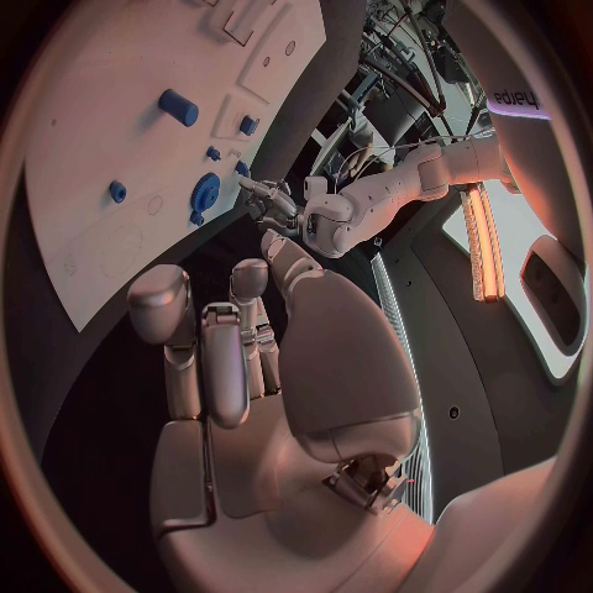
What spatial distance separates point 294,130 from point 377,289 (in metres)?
2.335

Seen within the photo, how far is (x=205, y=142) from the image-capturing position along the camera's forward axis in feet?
0.560

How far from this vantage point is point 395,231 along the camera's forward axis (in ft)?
8.275

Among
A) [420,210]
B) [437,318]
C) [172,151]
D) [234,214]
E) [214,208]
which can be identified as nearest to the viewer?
[172,151]

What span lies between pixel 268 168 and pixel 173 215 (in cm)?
35.1

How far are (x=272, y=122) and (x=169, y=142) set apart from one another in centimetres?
24.6

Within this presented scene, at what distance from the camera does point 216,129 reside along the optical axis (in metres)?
0.166

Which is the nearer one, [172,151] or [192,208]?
[172,151]

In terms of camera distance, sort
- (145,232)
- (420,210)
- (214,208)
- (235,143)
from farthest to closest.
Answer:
(420,210)
(214,208)
(235,143)
(145,232)

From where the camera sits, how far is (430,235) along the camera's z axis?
178.5 cm

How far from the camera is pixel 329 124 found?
1350mm

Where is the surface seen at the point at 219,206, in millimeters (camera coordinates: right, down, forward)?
(-163, -161, 333)

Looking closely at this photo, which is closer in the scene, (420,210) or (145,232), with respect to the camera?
(145,232)

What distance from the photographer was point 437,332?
1.198m

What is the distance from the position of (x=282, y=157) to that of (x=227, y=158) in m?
0.325

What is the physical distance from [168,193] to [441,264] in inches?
90.25

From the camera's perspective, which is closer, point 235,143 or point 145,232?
point 145,232

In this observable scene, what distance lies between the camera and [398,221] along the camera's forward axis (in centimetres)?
243.9

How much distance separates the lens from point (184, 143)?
14.0 centimetres

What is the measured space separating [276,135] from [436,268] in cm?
207.3

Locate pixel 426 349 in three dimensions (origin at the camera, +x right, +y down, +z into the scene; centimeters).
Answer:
(126.7, 39.6, 123.6)

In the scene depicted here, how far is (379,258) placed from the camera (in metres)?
2.573

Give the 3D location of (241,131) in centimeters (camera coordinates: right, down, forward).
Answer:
(-8.1, -21.2, 21.0)
